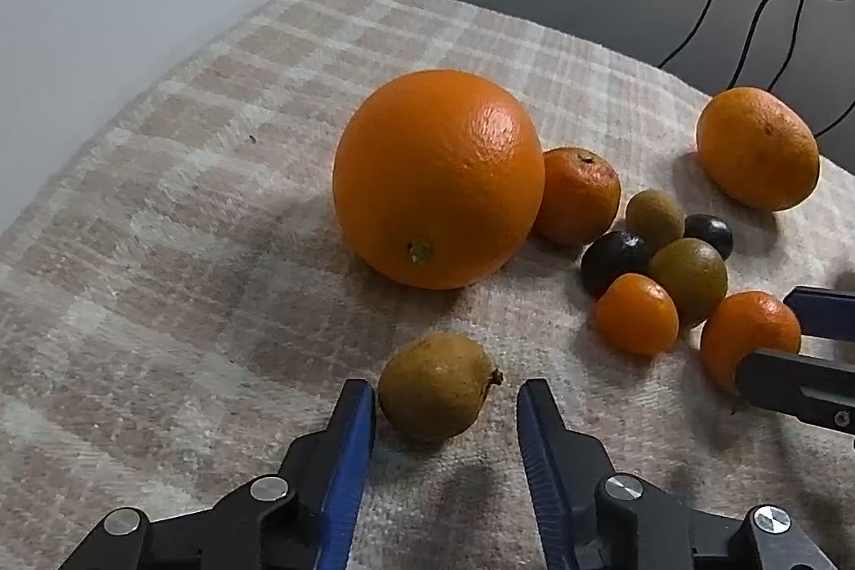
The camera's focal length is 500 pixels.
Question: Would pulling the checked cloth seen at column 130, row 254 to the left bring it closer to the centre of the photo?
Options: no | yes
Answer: no

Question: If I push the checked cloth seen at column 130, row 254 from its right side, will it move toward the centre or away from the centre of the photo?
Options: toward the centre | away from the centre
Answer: away from the centre

